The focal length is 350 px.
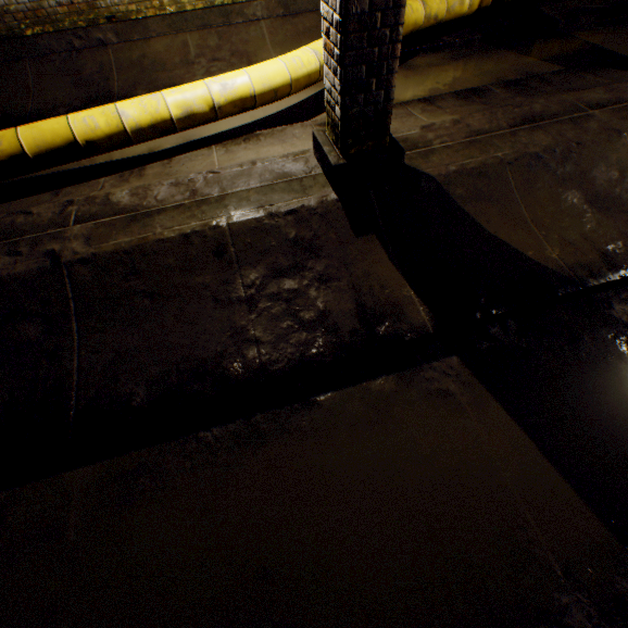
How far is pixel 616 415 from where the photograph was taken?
2230mm

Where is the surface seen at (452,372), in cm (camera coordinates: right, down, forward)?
(97, 40, 246)

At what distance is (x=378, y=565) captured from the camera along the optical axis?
188 centimetres

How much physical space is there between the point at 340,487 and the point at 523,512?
1.01 metres

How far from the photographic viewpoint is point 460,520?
197 cm

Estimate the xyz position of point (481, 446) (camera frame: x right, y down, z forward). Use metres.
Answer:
(1.03, 0.81, 2.18)

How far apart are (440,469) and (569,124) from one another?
349 cm

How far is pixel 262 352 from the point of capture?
2486 mm

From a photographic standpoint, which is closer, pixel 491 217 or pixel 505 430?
pixel 505 430

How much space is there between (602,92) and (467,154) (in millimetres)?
1964

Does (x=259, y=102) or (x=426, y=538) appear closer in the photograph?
(x=426, y=538)

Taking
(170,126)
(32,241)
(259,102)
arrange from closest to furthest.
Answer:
(32,241) < (170,126) < (259,102)

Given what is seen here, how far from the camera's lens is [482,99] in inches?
172

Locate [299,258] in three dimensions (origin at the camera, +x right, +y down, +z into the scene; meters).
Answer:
(-0.12, -0.46, 2.80)

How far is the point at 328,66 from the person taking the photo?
8.27ft

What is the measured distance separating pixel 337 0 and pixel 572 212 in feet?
8.33

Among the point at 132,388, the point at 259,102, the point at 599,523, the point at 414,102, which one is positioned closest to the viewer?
the point at 599,523

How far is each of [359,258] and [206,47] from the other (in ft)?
17.3

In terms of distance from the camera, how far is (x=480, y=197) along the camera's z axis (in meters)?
3.01

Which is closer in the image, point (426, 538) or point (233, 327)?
point (426, 538)

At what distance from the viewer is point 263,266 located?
277cm

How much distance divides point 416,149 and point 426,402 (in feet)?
7.65

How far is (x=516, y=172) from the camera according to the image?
3062 mm
